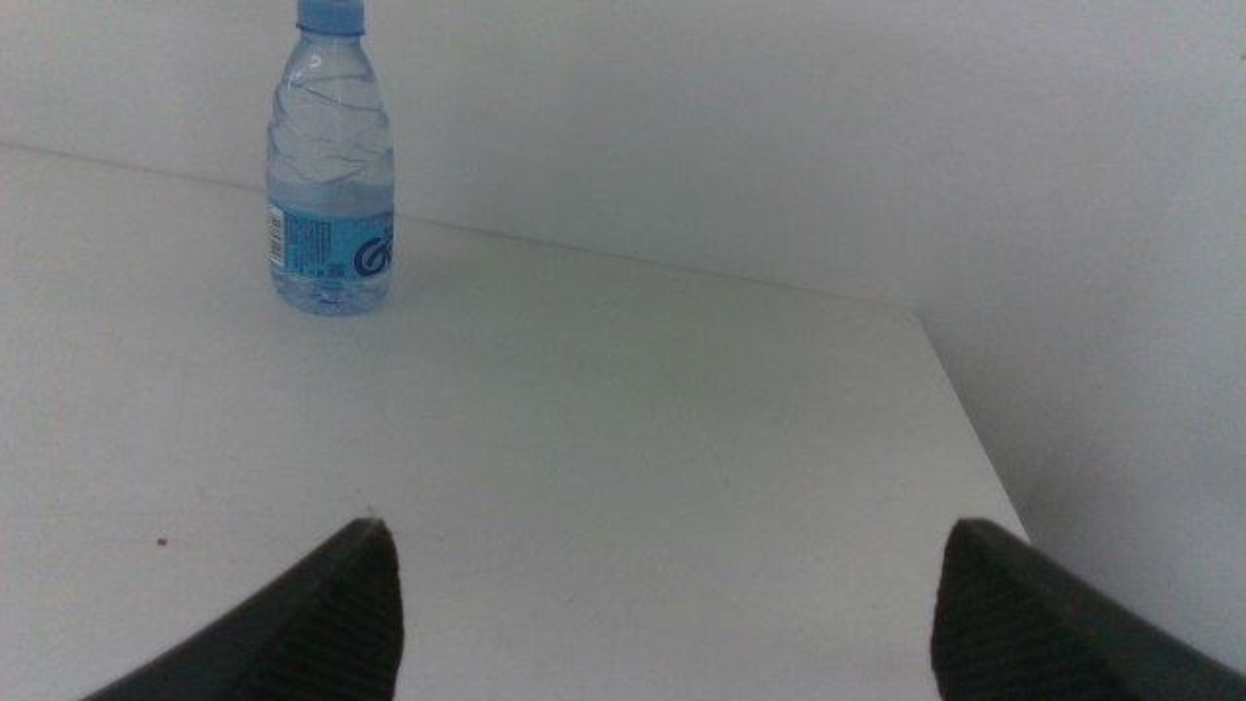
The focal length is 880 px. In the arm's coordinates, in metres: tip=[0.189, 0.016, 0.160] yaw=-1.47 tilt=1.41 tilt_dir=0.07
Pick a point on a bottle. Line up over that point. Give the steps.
Bottle: at (331, 176)
Spot straight below the gripper: below the image
Error right in the image ~ -0.144 m
Error up in the image ~ 0.360 m
Image right, in the arm's axes = (cos(yaw), sin(yaw)) = (cos(-1.47), sin(-1.47)) = (0.101, -0.995)
Image up, in the arm's axes = (-sin(yaw), cos(yaw)) = (0.995, 0.101)
Move = error right * image right + error up * image up = -0.144 * (0.101, -0.995) + 0.360 * (0.995, 0.101) = (0.344, 0.180) m
Goal = tip + move = (0.189, 0.016) + (0.344, 0.180) = (0.533, 0.196) m
Distance to move = sqrt(0.344**2 + 0.180**2) = 0.388 m
Already lined up (within 0.02 m)? 0.388 >= 0.02, so no
